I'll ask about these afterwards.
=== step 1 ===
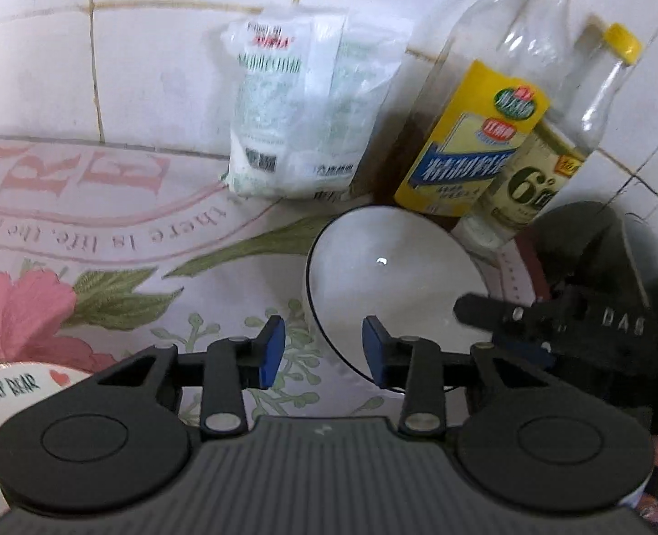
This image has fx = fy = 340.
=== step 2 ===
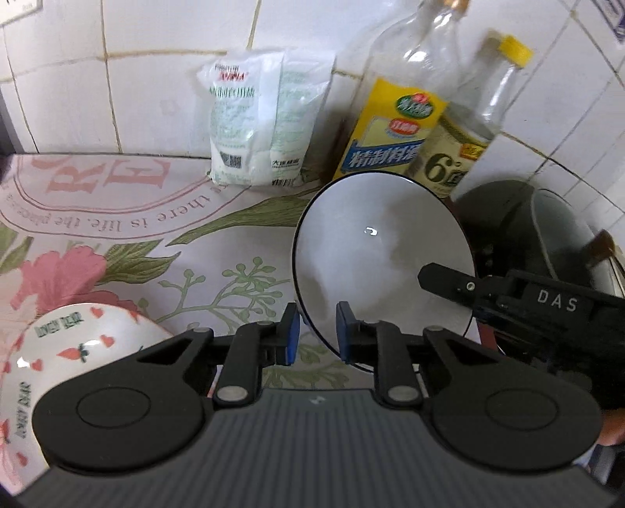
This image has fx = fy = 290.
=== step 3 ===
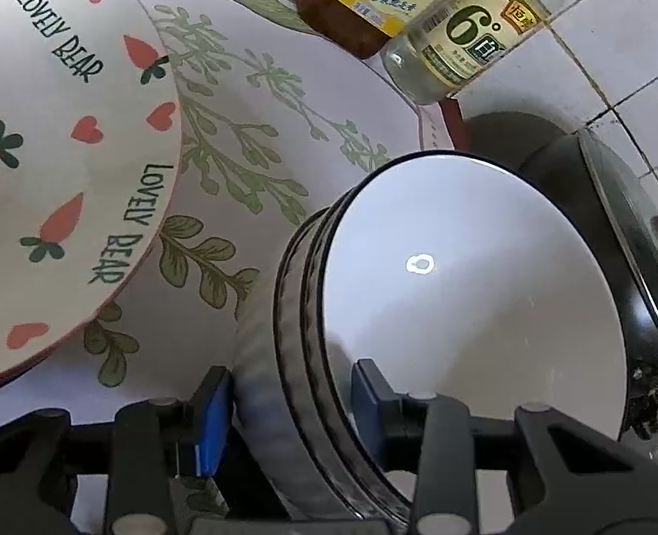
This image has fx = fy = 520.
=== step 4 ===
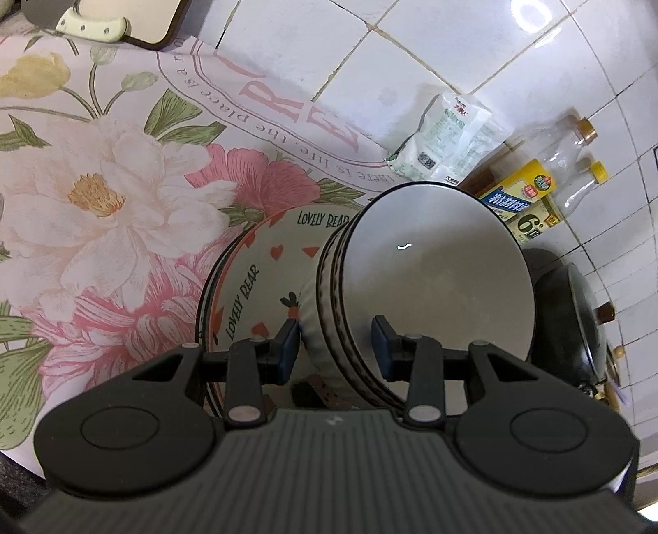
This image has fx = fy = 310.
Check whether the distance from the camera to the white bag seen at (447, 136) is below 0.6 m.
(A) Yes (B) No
A
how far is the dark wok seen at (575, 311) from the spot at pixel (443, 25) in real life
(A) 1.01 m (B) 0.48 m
B
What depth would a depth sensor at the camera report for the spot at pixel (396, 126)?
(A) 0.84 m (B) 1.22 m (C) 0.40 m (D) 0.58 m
C
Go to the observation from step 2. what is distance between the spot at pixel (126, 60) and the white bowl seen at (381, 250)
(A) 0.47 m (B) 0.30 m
B
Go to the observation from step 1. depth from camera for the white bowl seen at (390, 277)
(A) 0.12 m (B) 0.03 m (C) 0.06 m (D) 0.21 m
D
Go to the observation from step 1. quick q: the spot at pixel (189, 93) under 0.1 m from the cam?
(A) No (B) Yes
A
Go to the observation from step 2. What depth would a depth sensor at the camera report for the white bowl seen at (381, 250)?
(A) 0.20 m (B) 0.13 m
A
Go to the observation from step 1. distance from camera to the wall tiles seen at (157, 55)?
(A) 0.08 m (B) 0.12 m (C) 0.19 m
C
